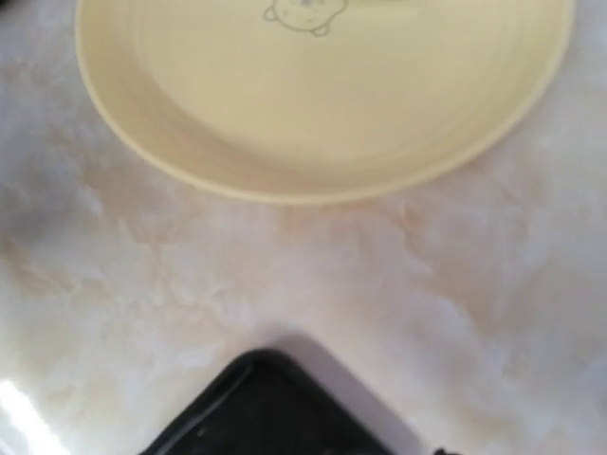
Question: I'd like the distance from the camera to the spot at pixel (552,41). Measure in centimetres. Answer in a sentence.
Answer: The picture puts the spot at pixel (552,41) at a depth of 15.3 centimeters.

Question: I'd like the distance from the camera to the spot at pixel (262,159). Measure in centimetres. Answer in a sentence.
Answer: The picture puts the spot at pixel (262,159) at a depth of 17.8 centimeters.

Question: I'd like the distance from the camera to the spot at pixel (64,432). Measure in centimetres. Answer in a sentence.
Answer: The picture puts the spot at pixel (64,432) at a depth of 17.1 centimeters.

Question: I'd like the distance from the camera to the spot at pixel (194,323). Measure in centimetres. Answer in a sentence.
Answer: The picture puts the spot at pixel (194,323) at a depth of 17.4 centimeters.

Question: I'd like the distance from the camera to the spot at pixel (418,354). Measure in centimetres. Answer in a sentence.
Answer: The picture puts the spot at pixel (418,354) at a depth of 16.1 centimeters.

